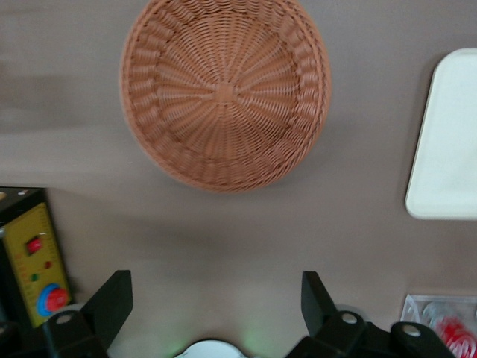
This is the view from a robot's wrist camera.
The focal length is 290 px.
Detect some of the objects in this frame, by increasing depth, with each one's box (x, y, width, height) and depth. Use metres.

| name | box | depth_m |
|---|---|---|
| brown wicker basket | [121, 0, 210, 192] | 0.445 |
| white plastic tray | [406, 48, 71, 171] | 0.482 |
| yellow black control box | [0, 187, 72, 143] | 0.503 |
| red soda bottle | [423, 302, 54, 56] | 0.553 |
| clear plastic container | [401, 295, 76, 63] | 0.558 |

